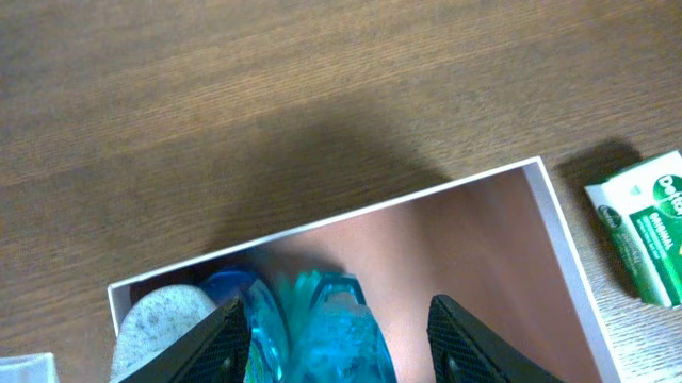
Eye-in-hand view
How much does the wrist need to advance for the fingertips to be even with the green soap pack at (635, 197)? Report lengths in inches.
4.9
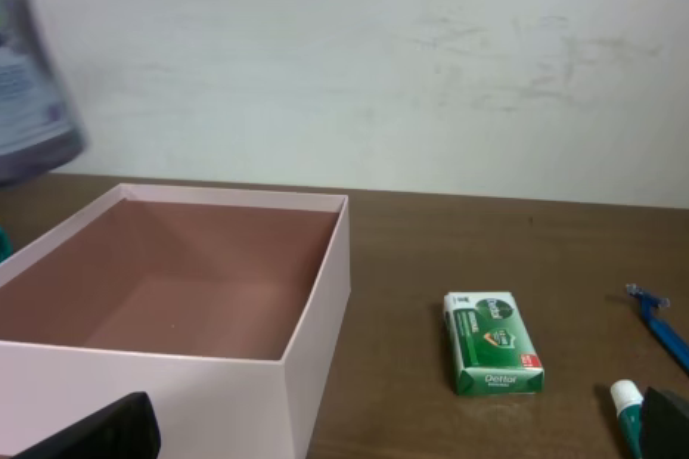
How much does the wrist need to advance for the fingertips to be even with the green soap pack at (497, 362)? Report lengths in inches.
7.2
